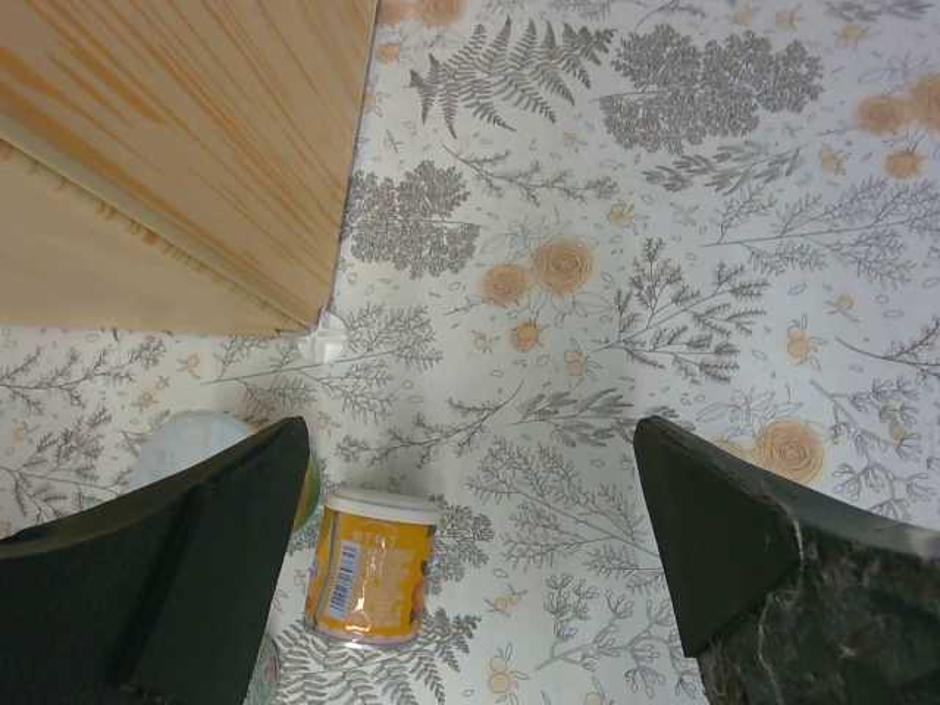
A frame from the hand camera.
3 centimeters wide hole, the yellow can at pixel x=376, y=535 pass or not no
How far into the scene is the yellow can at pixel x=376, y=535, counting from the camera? roughly 29.7 centimeters
